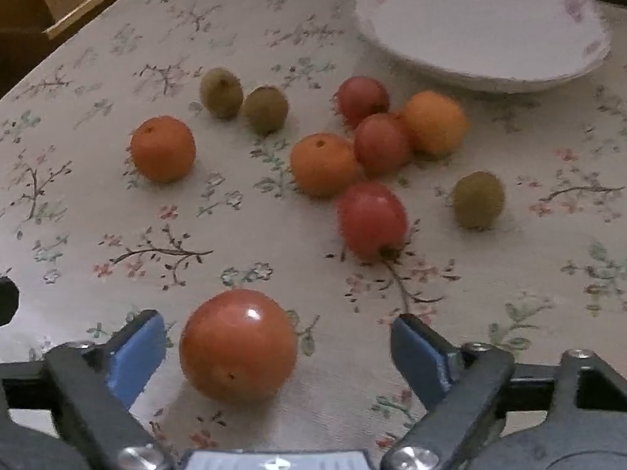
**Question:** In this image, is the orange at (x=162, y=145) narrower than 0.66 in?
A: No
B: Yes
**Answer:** A

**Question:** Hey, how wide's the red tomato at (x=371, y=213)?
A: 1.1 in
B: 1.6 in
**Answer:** A

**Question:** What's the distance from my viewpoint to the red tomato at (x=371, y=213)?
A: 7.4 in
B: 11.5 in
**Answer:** A

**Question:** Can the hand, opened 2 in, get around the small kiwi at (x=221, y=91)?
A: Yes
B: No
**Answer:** A

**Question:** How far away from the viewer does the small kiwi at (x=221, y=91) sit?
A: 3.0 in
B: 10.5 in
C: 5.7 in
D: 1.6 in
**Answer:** B

